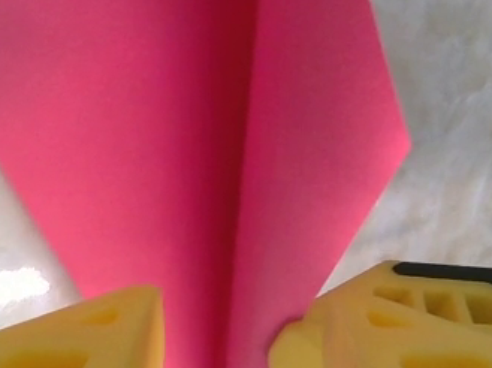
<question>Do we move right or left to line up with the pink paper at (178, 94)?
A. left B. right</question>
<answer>A.</answer>
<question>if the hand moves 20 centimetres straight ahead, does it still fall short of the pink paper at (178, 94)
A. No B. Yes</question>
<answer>A.</answer>
